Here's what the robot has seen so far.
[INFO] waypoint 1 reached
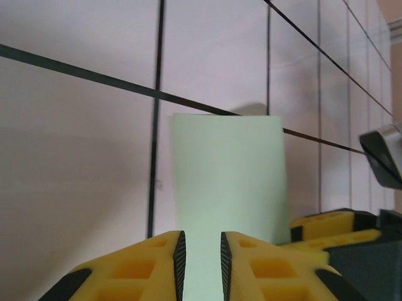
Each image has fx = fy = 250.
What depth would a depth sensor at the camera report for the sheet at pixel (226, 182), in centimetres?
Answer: 15.4 cm
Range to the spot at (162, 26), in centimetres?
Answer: 12.5 cm
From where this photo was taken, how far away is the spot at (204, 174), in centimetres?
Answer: 14.1 cm
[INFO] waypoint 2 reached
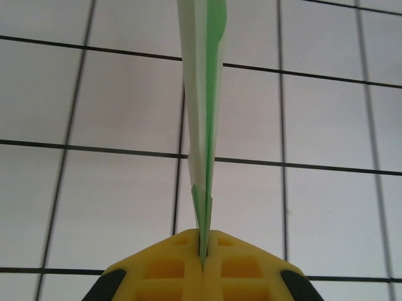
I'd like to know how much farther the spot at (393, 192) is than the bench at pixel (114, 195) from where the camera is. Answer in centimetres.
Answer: 3.5 cm
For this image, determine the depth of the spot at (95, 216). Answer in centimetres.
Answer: 20.6 cm
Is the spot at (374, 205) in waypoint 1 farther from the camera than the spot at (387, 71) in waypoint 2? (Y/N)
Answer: Y
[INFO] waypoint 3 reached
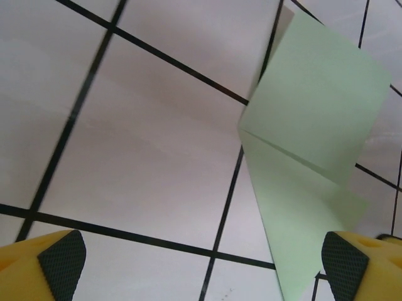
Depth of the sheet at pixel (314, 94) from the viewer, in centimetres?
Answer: 20.2 cm
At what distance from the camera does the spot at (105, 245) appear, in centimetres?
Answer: 12.3 cm
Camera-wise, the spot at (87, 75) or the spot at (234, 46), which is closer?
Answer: The spot at (87, 75)
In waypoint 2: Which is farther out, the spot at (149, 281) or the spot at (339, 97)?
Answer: The spot at (339, 97)
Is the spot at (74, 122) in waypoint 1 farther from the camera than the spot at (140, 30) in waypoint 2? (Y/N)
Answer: N
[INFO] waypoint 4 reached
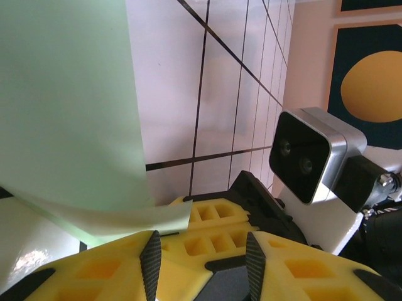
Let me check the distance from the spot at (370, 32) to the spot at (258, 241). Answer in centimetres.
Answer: 75.9 cm
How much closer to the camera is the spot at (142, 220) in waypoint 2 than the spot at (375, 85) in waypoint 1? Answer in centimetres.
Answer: 23.5 cm
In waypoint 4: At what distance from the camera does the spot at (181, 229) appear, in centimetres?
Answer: 12.5 cm
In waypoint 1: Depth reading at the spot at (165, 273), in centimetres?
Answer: 6.3 cm
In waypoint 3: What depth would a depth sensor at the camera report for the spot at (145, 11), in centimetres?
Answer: 13.9 cm
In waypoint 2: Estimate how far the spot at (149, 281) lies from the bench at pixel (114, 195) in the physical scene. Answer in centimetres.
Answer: 16.4 cm
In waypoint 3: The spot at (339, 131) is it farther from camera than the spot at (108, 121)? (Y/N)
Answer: Y
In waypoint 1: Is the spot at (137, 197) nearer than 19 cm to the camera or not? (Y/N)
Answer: Y
